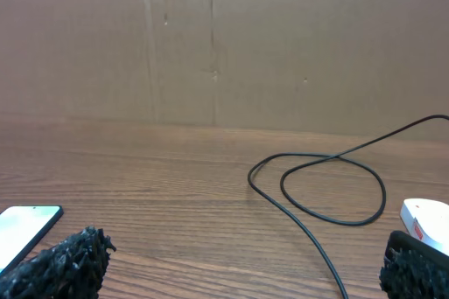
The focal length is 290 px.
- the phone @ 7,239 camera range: 12.9 in
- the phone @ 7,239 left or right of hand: Left
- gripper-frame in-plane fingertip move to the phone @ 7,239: 11.1 in to the left; 6.7 in down
